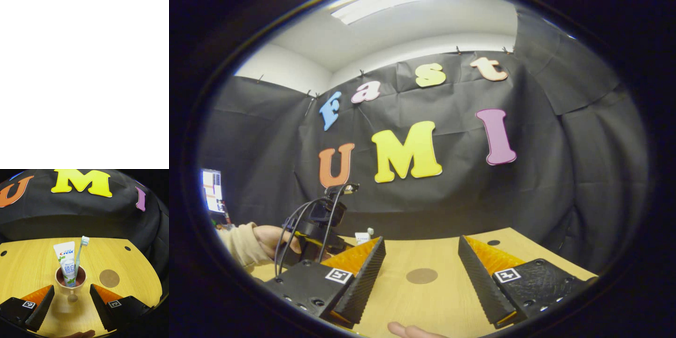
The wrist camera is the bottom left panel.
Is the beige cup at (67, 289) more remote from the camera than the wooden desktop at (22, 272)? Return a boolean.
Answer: False
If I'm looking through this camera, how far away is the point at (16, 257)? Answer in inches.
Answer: Roughly 10.2 in.
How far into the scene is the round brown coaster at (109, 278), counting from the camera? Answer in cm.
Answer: Somewhere near 26.8 cm.
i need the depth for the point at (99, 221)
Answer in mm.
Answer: It's 429 mm away.
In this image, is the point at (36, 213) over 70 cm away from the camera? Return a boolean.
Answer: False
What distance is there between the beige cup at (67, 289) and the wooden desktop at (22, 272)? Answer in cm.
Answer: Just about 21.8 cm.
